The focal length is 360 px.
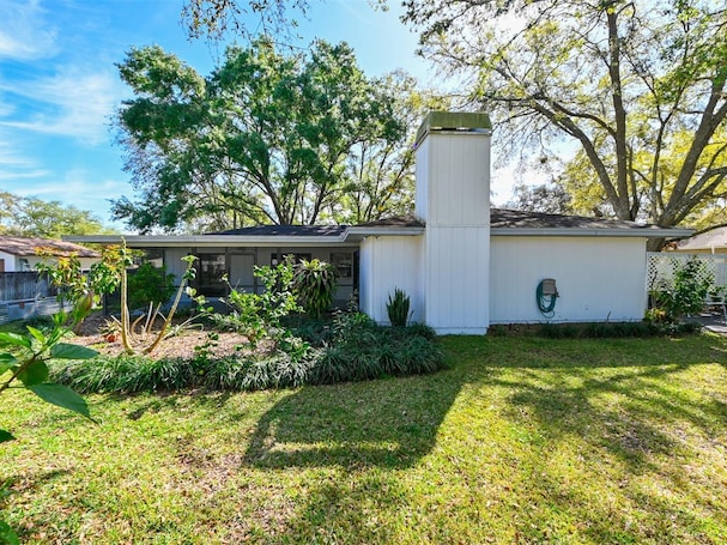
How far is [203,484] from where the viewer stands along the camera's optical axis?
270 cm

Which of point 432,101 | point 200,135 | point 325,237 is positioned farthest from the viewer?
point 200,135

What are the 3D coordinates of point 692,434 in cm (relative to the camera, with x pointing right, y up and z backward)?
(319, -157, -344)

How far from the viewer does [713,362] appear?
5.63 meters

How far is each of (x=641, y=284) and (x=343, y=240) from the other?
7002 millimetres

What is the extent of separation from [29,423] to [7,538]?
331 centimetres

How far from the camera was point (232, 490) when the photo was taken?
263cm

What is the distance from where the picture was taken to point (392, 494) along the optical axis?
101 inches

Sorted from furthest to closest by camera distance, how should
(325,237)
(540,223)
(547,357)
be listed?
(325,237) > (540,223) > (547,357)

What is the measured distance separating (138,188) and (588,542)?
732 inches

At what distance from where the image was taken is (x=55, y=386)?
1153 millimetres

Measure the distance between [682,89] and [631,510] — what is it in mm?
9610

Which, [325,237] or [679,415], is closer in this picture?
[679,415]

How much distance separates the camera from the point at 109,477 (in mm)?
2764

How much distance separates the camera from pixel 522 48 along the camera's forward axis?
10.1 metres

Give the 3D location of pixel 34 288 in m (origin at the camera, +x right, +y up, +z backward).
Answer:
(-13.02, -0.62, -14.42)

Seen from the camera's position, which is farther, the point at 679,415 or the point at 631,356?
the point at 631,356

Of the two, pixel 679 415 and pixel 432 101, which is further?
pixel 432 101

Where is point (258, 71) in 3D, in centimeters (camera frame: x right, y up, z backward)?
(-457, 872, -1566)

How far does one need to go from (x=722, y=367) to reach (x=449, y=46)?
10502mm

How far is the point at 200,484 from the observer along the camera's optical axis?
2.71 metres

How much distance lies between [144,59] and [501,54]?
13819 mm

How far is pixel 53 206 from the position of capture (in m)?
34.8
